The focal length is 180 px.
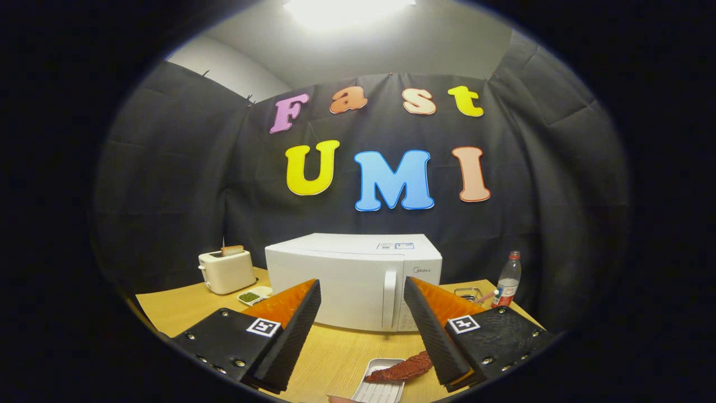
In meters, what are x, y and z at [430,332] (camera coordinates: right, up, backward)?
(0.037, -0.080, -0.075)

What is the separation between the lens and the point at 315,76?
1694mm

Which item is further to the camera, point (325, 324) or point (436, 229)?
point (436, 229)

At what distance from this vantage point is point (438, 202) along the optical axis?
27.04 inches

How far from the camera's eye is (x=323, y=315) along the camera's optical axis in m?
0.34

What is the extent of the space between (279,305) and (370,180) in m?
0.69

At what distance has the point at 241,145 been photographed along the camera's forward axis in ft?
2.95

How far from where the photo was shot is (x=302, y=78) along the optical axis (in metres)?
1.70

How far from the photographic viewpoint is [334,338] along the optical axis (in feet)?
0.98

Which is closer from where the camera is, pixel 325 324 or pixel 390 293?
pixel 390 293

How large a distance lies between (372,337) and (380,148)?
77.5 centimetres

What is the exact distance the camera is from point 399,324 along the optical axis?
11.61 inches

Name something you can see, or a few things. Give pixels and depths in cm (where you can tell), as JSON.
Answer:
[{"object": "small dish", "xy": [253, 296], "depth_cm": 43.1}, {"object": "food", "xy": [401, 368]}, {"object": "wooden table", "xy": [168, 313]}, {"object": "cream toaster", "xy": [226, 271], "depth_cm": 43.7}, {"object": "white microwave", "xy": [352, 277], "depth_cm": 31.3}, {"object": "small white tray", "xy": [380, 386]}]

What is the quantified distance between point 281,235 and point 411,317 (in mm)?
709

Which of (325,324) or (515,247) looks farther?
(515,247)

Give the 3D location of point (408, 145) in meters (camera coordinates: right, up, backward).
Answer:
(0.191, 0.316, -0.738)

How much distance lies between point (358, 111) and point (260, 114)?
2.283 feet

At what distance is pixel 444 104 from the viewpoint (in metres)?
0.72
